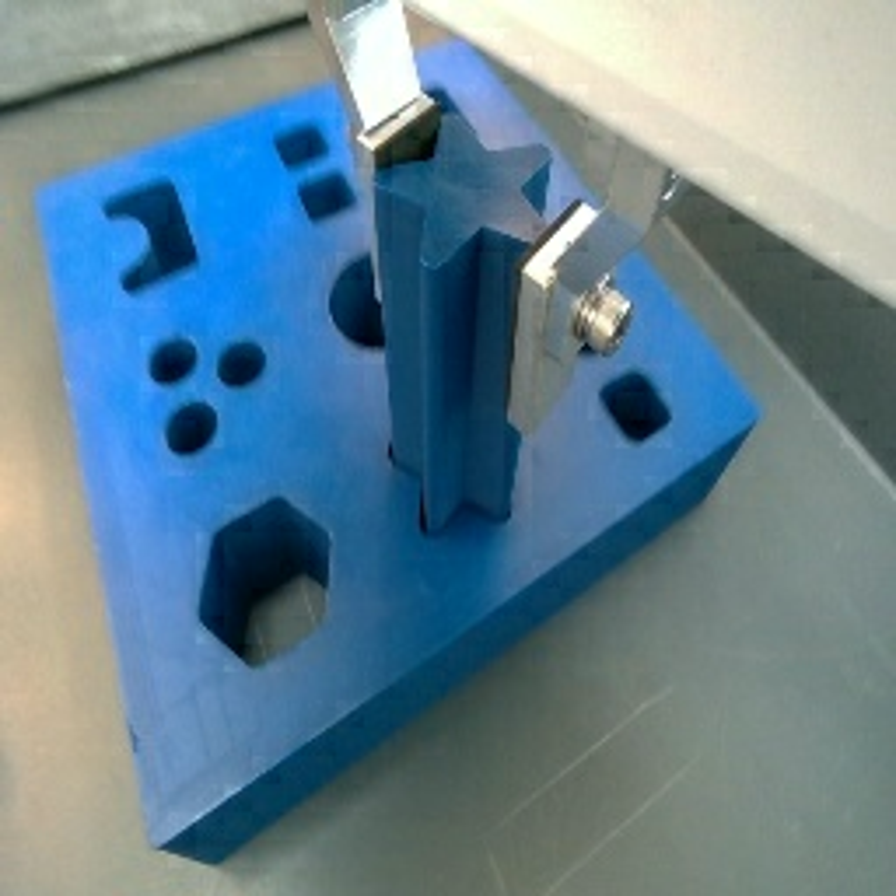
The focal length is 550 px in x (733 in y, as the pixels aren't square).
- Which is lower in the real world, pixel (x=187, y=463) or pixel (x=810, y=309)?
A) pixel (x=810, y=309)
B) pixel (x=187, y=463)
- A)
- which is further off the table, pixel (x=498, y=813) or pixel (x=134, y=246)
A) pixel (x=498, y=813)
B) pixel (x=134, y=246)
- B)
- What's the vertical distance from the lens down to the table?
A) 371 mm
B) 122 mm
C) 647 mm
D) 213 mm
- D)
